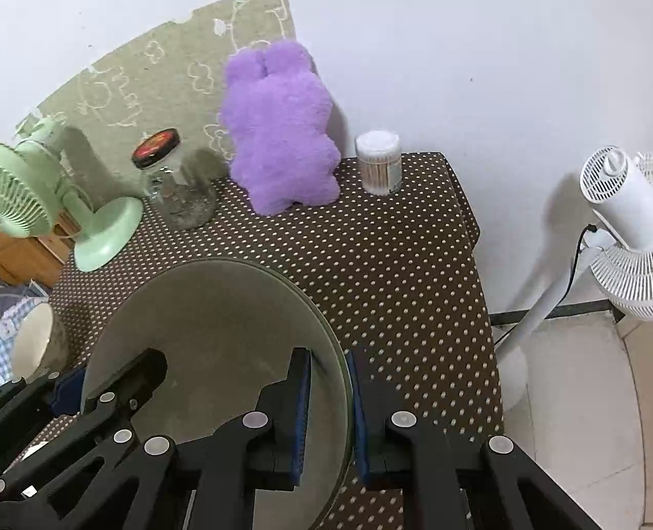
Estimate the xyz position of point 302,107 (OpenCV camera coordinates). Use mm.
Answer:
(-27, -180, 331)

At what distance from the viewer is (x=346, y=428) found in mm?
88

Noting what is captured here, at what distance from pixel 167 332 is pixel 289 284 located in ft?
0.236

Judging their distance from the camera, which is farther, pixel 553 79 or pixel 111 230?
pixel 111 230

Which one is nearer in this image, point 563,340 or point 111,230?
point 111,230

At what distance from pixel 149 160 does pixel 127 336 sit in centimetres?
28.8

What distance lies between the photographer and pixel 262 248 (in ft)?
1.268

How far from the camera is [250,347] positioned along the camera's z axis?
13.9 cm

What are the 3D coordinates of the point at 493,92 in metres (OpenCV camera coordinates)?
(0.238, -0.249, 0.358)

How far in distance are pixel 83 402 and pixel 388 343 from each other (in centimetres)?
25.0

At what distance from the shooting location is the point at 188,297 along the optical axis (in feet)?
0.445

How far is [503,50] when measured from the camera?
30.4cm

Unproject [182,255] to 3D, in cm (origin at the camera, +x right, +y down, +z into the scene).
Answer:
(-20.0, -1.4, 41.0)

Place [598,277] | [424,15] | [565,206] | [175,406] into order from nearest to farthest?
[175,406], [424,15], [598,277], [565,206]

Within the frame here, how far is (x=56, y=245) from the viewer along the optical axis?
2.036ft

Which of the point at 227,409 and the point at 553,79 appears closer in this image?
the point at 227,409

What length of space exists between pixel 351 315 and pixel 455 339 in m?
0.104

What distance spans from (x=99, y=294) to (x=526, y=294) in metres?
1.005

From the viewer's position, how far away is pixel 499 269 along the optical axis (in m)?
0.690

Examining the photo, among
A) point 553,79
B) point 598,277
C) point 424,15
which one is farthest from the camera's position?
point 598,277

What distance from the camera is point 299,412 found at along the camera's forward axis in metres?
0.083

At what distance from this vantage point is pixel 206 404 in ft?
0.460

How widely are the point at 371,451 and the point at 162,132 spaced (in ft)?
1.435
